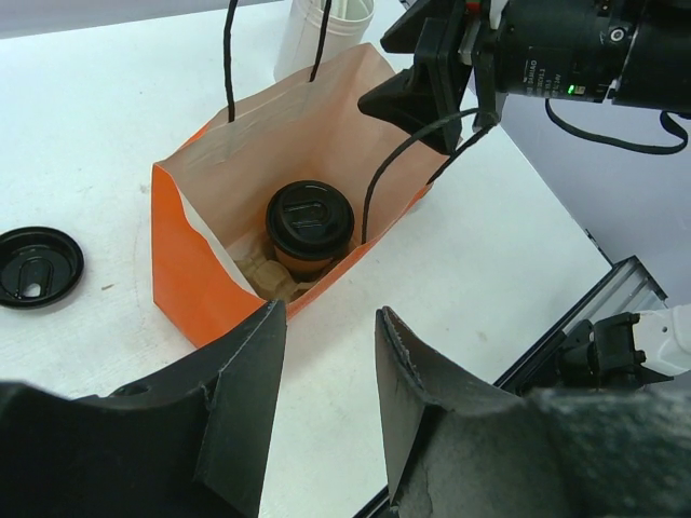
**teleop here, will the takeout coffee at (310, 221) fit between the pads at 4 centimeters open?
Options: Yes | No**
No

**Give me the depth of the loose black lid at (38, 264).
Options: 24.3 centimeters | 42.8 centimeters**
42.8 centimeters

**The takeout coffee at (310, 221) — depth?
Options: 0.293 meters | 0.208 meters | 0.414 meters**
0.414 meters

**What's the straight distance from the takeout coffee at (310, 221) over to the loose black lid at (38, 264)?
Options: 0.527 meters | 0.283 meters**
0.283 meters

